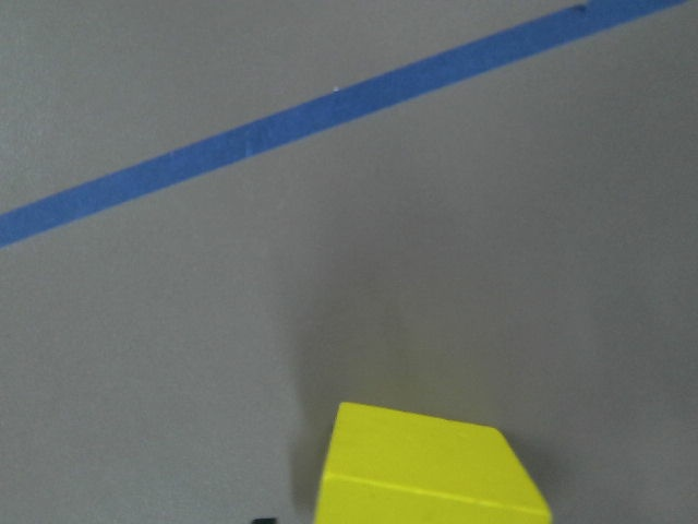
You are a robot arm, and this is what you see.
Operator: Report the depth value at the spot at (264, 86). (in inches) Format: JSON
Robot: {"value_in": 6.2}
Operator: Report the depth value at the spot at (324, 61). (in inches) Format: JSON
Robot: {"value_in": 6.1}
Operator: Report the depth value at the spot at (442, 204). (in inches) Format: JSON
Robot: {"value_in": 6.1}
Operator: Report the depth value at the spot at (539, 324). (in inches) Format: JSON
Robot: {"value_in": 6.1}
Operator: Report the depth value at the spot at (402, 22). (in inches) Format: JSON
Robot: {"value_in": 6.0}
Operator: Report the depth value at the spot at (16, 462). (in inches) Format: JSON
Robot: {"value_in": 6.6}
